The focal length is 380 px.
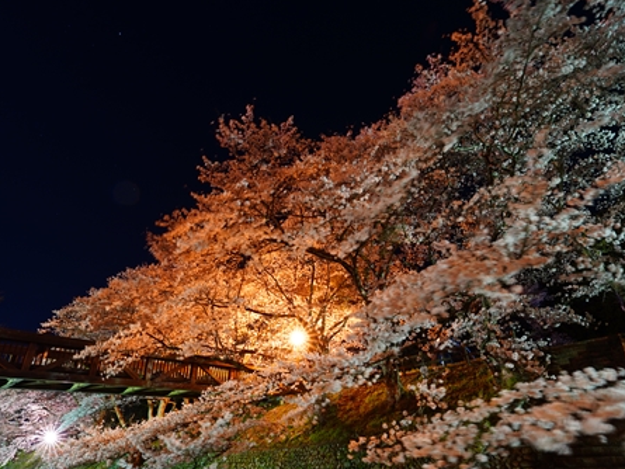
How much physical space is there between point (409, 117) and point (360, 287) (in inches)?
190

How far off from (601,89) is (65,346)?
1785cm

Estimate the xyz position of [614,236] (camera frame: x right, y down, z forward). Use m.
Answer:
(6.65, 0.05, 8.01)

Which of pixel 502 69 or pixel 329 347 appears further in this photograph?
pixel 329 347

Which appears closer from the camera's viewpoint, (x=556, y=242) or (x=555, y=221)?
(x=555, y=221)

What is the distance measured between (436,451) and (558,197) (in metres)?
6.48

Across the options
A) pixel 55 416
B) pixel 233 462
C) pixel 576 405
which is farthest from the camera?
pixel 55 416

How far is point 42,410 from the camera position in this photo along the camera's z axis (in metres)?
22.6

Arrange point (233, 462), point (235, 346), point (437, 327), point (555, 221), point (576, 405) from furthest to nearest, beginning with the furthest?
1. point (233, 462)
2. point (235, 346)
3. point (437, 327)
4. point (555, 221)
5. point (576, 405)

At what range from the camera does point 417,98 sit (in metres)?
12.1

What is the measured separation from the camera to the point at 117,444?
12.4m

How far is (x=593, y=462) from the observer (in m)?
8.27

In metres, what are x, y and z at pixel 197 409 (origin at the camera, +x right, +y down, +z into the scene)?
(-3.10, 4.77, 10.47)

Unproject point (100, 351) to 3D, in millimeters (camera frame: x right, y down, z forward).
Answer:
(-7786, 4360, 14539)

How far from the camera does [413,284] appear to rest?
243 inches

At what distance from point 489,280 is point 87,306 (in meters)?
22.7

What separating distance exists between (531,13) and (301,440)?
1442 cm

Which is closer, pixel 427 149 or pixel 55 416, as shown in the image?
pixel 427 149

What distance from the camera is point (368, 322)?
7.63 m

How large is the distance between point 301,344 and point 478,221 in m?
7.06

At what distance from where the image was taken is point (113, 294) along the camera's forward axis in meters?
20.6

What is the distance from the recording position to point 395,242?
11199mm

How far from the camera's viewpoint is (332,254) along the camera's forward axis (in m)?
10.3
